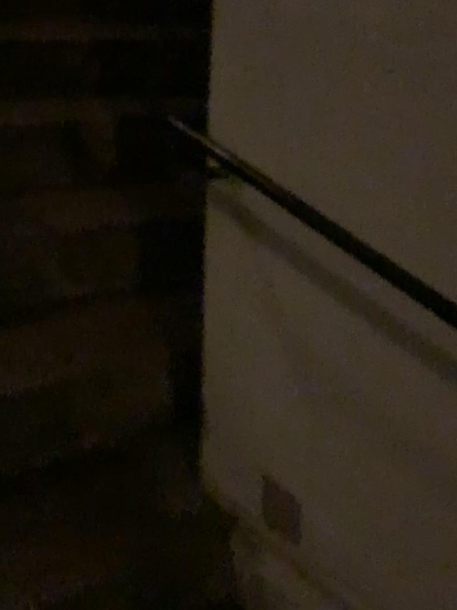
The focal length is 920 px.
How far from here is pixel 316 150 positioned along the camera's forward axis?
4.41 feet

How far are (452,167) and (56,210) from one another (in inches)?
48.7

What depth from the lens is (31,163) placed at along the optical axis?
2.28m

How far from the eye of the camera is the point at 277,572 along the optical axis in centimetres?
160

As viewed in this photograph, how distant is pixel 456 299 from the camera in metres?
1.19

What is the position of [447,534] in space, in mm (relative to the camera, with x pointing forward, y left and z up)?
(1296, -301, -312)

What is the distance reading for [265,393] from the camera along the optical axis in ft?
5.11

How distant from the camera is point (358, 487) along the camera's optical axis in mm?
1423

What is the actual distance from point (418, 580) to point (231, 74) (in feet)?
2.68

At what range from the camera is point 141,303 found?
2144 mm

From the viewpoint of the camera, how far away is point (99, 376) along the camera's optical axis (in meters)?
1.89

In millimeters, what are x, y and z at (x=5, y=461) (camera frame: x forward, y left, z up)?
(1803, 435, -305)

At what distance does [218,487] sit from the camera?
174 centimetres

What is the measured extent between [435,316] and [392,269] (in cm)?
7

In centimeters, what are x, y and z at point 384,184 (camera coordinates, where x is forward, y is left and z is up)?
(126, -21, 16)
